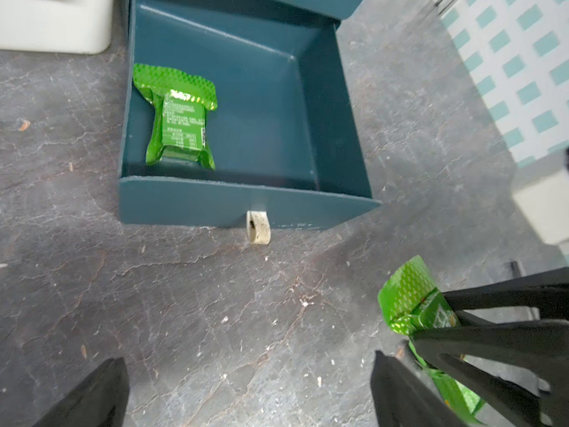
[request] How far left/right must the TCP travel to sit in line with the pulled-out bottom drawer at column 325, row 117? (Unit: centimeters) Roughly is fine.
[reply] 8 cm right
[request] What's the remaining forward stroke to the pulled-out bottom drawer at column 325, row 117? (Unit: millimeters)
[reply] about 233 mm
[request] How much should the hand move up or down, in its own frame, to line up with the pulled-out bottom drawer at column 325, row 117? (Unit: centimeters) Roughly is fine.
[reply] 5 cm up
